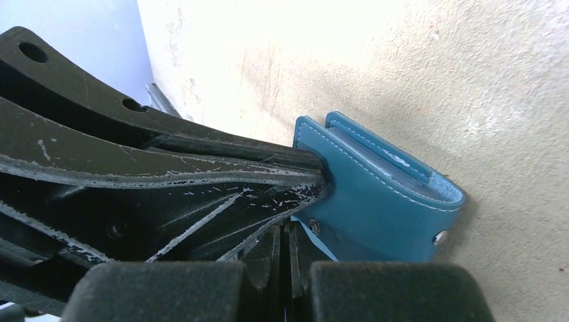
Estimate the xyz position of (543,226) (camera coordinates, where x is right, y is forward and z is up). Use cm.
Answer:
(7.4, 8.4, -1.8)

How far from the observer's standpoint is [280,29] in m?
0.161

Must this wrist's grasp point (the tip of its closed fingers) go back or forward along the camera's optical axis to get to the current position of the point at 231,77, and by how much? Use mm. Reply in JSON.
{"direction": "forward", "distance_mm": 87}

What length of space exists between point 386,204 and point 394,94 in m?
0.043

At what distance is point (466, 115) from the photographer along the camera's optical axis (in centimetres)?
9.3

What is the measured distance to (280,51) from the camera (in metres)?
0.167

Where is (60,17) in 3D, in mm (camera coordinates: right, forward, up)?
(-337, 424, 216)

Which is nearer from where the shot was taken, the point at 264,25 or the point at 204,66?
the point at 264,25

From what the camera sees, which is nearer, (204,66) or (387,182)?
(387,182)

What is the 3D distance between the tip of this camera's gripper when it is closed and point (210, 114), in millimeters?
198

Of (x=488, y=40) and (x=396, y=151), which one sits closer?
(x=488, y=40)

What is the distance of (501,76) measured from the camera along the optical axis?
8.1 cm

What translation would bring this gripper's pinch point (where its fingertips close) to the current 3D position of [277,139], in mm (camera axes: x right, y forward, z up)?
(-6, 55, 53)

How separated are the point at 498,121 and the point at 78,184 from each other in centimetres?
12.2

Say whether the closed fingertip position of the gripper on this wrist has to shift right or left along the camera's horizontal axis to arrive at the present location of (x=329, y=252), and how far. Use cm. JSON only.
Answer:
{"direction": "right", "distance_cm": 2.2}

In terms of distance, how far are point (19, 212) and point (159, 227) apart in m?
0.044

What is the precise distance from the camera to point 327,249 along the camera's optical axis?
0.472 ft

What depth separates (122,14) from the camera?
0.456 metres

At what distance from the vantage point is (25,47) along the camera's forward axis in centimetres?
9.4

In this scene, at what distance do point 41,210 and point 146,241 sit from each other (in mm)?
38

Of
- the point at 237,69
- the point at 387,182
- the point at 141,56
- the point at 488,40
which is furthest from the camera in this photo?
the point at 141,56

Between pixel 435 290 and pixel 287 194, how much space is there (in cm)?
9.2

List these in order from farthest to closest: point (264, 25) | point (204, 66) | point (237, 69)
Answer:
point (204, 66) > point (237, 69) > point (264, 25)

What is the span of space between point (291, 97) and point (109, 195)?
10.8 centimetres

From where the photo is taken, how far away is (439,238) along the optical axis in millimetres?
99

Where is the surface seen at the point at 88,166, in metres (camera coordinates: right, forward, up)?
(-0.056, 0.081, -0.001)

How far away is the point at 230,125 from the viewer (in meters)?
0.267
